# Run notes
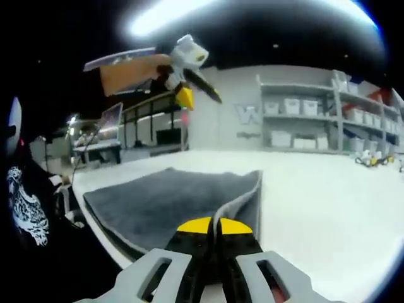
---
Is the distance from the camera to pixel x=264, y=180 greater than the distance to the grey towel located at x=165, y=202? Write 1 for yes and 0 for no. 1
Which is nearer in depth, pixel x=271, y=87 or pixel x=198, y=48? Pixel x=198, y=48
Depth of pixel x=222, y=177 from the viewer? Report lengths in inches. Approximately 15.2 in
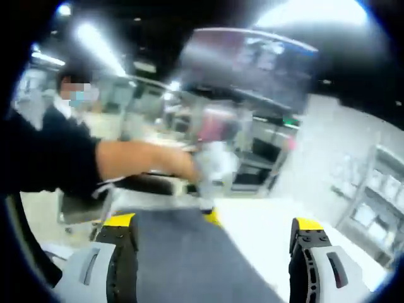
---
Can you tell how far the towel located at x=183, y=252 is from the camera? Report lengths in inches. Approximately 10.0 in
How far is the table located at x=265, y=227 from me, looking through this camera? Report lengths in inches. Approximately 18.0 in
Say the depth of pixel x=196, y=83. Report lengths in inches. Approximately 20.5 in
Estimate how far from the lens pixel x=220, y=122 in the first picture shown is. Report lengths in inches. Approximately 116.7 in
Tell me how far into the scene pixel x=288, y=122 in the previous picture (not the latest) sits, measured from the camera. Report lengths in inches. Approximately 92.8 in
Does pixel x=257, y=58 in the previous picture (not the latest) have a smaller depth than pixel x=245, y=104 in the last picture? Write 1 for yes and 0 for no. 0
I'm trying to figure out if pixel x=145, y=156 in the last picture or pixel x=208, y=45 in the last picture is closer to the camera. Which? Pixel x=145, y=156 in the last picture
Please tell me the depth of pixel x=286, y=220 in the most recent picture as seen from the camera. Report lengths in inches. Approximately 21.5 in
